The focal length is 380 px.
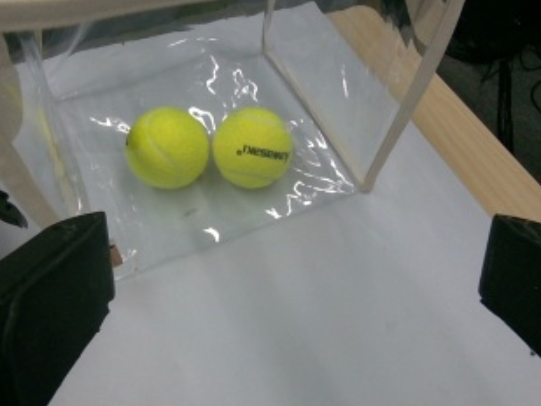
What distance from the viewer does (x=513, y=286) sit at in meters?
0.081

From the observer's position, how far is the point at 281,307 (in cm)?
29.1

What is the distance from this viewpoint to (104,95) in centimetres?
37.8

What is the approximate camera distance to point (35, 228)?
0.304 metres

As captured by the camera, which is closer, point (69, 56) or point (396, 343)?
point (396, 343)

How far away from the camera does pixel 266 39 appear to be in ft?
1.412

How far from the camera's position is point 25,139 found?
16.5cm

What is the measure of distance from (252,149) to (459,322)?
0.210m

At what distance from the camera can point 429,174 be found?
0.370 metres

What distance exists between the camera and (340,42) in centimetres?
45.4

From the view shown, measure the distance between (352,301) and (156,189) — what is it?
0.189m

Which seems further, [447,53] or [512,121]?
[447,53]

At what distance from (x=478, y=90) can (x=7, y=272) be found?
1623 mm

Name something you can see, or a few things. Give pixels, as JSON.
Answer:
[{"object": "clear bag", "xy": [349, 90]}]

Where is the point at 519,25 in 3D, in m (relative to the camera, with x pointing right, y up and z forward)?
(0.915, 0.655, 1.405)

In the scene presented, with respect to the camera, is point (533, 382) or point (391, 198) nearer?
point (533, 382)

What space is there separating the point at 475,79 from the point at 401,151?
1.293 meters

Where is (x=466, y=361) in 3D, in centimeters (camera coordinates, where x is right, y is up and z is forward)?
(14.6, -11.8, 28.5)
